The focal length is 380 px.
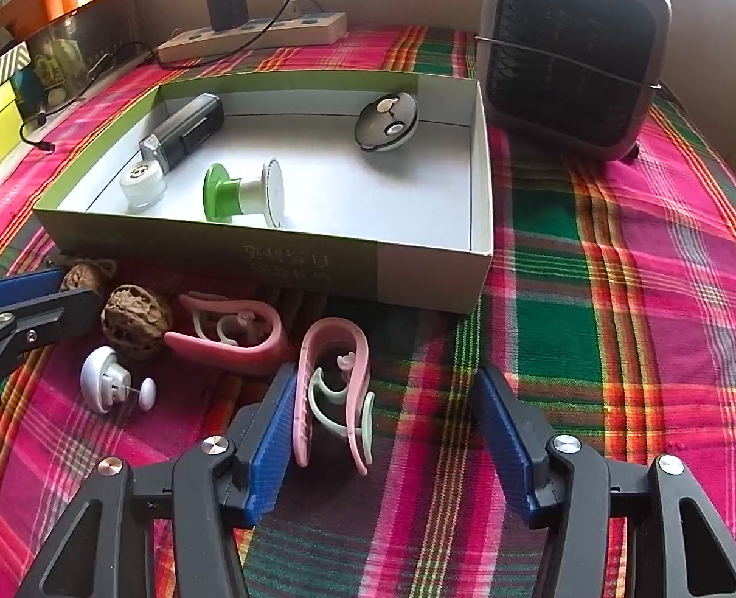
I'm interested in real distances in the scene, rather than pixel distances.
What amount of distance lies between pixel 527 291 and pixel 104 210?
242 mm

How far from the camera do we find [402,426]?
0.118 m

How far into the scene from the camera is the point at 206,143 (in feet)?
0.723

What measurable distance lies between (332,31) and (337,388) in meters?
0.395

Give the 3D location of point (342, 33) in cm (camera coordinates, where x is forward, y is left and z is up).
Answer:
(36.4, 3.5, 31.4)

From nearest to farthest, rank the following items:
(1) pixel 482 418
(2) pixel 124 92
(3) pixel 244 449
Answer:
(3) pixel 244 449 → (1) pixel 482 418 → (2) pixel 124 92

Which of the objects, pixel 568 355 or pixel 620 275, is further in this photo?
pixel 620 275

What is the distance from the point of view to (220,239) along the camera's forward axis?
0.131m

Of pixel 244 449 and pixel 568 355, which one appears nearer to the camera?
pixel 244 449

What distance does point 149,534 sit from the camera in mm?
61

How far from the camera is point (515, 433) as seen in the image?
0.257 ft

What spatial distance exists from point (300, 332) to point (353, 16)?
1.575ft

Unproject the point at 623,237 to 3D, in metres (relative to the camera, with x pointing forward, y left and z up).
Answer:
(0.163, -0.135, 0.031)

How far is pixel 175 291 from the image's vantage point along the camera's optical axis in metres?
0.153

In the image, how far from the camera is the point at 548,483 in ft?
0.215

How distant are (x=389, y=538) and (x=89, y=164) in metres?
0.259

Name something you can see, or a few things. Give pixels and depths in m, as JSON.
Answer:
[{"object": "plaid worktop", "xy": [632, 356], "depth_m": 0.126}]

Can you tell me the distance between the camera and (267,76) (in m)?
0.212
